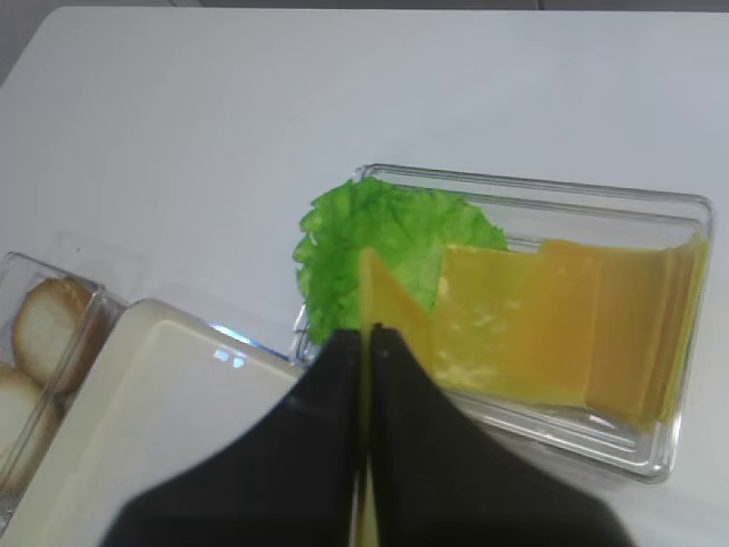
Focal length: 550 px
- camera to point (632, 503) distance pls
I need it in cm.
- 28.8 cm
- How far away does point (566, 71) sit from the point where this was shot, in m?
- 0.409 m
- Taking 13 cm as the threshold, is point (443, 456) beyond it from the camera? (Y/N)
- N
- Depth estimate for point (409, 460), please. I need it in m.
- 0.067 m
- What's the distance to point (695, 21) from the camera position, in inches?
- 15.1 in
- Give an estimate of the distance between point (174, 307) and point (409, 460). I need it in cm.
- 43.6 cm
